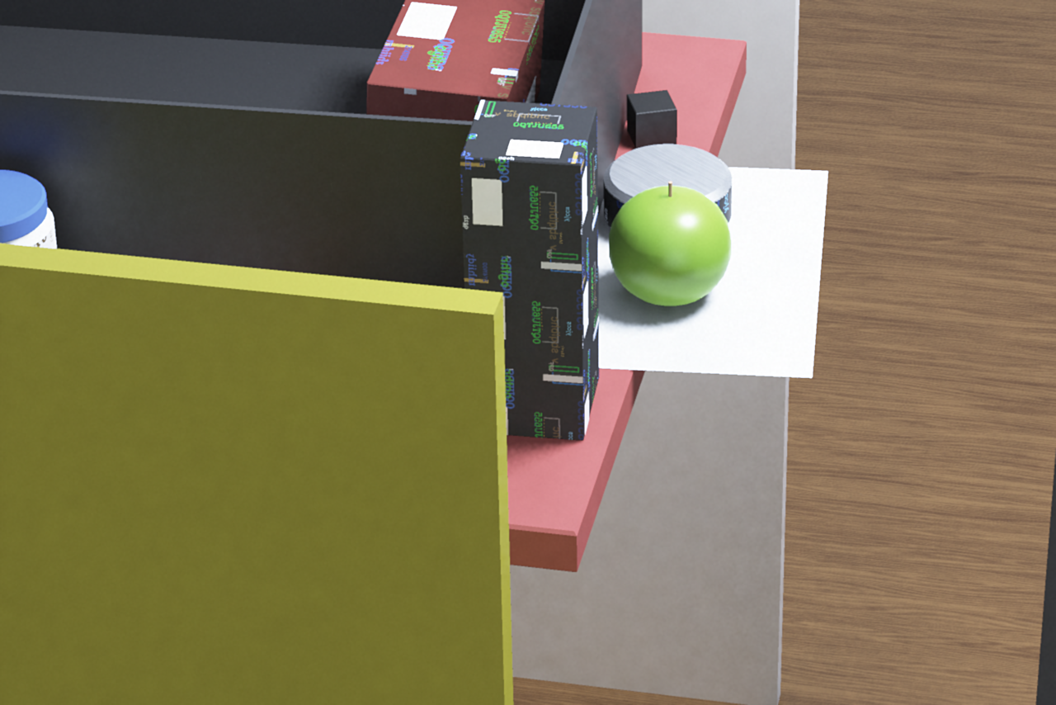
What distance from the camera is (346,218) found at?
212.4 cm

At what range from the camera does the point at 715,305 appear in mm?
2216

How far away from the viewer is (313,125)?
2.091 meters

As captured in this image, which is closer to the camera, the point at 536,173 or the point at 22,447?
the point at 22,447

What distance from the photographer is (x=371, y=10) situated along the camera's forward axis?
8.189 ft

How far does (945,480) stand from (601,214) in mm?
1139

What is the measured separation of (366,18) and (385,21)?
0.014m

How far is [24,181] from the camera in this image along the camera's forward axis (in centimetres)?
211.7

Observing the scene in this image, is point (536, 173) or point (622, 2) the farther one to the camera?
point (622, 2)

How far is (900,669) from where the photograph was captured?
312.8 centimetres

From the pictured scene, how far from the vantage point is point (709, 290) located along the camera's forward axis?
2199mm

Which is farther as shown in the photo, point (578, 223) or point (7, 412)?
point (578, 223)

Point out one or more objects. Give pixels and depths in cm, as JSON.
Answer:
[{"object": "cube", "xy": [652, 119], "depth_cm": 237.6}]

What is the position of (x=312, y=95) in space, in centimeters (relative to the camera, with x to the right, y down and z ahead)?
(-15.3, -18.2, 245.6)

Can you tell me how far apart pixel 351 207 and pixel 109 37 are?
0.482 metres

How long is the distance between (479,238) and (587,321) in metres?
0.093

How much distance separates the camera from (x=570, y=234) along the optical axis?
2013mm

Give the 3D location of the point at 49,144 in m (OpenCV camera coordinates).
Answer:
(-0.293, -0.127, 2.130)
